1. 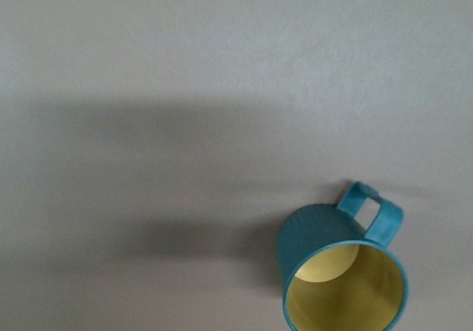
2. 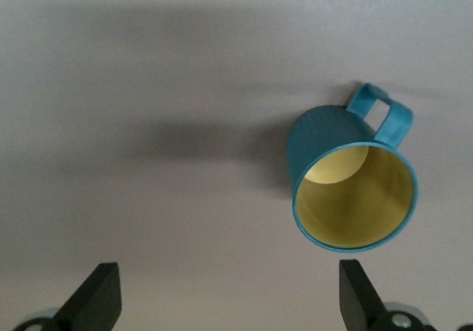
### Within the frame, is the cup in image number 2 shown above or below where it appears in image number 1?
above

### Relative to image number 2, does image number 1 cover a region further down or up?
up

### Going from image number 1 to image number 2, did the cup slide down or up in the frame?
up

